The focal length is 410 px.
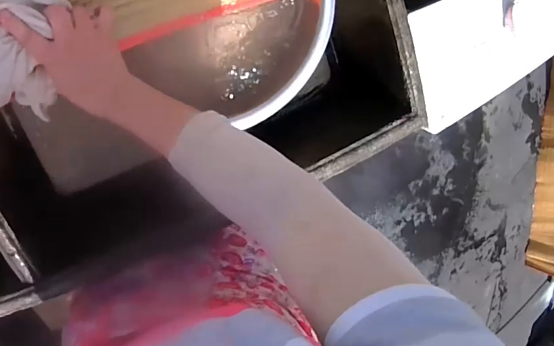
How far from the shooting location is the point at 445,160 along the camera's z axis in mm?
1603

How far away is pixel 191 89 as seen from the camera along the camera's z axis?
52.3 cm

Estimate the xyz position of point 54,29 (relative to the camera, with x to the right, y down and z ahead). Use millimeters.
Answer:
(-221, -147, 348)

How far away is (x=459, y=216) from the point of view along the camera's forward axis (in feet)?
5.877

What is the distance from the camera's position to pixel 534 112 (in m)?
1.804

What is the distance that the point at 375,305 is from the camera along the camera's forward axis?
0.231 metres

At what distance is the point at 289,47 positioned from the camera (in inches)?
22.20

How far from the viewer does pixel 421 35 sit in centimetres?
70.1

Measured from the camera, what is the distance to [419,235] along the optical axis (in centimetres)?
171.0

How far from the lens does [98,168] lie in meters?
0.576

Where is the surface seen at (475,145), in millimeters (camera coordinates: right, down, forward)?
(906, -100, 1667)
